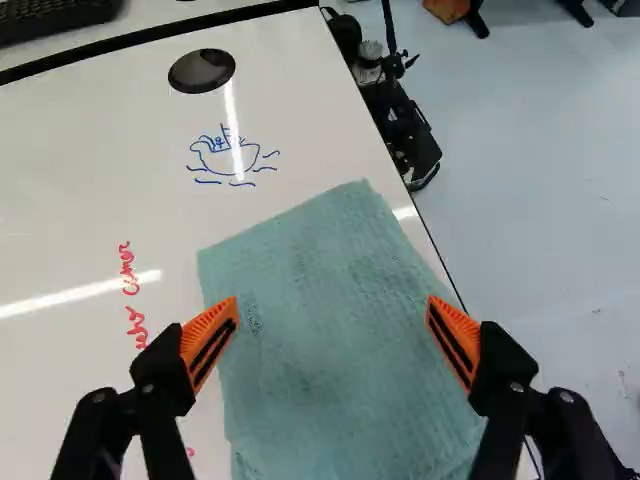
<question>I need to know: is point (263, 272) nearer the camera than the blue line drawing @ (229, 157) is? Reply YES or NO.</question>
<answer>YES</answer>
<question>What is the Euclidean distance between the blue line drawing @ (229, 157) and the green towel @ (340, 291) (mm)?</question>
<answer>195</answer>
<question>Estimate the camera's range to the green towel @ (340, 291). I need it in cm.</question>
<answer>19.8</answer>
